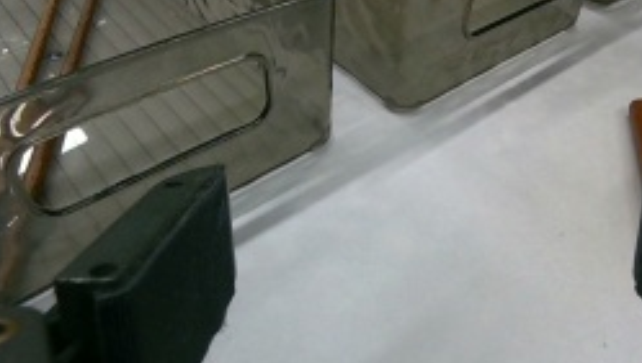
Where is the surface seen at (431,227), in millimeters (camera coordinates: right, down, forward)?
(44, 18, 218)

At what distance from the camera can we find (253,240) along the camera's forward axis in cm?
21.5

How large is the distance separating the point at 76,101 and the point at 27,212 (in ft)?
0.12

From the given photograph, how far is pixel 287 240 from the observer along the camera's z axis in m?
0.21

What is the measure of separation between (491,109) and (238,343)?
16.2 cm

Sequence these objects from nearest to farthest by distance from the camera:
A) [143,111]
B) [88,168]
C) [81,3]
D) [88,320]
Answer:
1. [88,320]
2. [88,168]
3. [143,111]
4. [81,3]

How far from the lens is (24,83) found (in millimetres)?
268

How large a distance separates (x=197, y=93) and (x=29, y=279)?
0.11m

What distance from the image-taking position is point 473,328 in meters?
0.19

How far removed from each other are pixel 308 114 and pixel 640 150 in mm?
150

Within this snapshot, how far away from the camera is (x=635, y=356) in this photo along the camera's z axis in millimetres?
178

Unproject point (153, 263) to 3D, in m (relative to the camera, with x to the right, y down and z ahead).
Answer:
(-0.020, 0.010, 0.071)

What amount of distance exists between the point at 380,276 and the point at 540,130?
116 mm

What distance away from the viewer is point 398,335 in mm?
187

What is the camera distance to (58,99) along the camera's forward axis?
159mm

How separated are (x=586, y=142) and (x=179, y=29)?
0.711 ft

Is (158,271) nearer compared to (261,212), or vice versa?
(158,271)

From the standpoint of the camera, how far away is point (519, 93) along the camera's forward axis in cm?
27.6

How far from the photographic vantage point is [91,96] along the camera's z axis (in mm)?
166

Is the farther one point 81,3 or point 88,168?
point 81,3

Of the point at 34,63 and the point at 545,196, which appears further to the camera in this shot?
the point at 34,63

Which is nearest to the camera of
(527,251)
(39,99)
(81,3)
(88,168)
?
(39,99)

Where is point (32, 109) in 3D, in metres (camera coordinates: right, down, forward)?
(-0.076, -0.019, 0.157)
